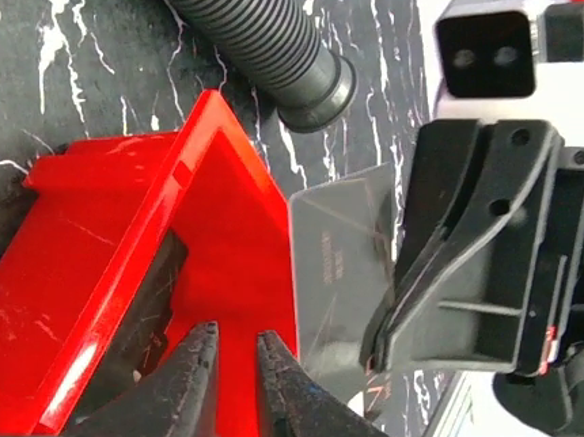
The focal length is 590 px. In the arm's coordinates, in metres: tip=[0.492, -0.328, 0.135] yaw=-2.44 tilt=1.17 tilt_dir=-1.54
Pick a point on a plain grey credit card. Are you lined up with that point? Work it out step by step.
Plain grey credit card: at (344, 211)
Spot straight below the gripper: (25, 311)
Gap right in the picture ≈ 0.034 m
Gap up in the picture ≈ 0.033 m
Picture right, in the arm's axes = (cos(yaw), sin(yaw)) = (cos(-2.44), sin(-2.44)) = (-0.764, -0.645)
Picture up, in the arm's axes = (-sin(yaw), cos(yaw)) = (0.645, -0.764)
Move = gap right · picture right + gap up · picture up = 0.034 · (-0.764, -0.645) + 0.033 · (0.645, -0.764) = (-0.005, -0.047) m
New position = tip + move = (0.492, -0.328) + (-0.005, -0.047) = (0.487, -0.375) m
Length of the move = √((-0.005)² + (-0.047)²) = 0.047 m
Lined up (within 0.02 m)? 0.047 ≥ 0.02, so no
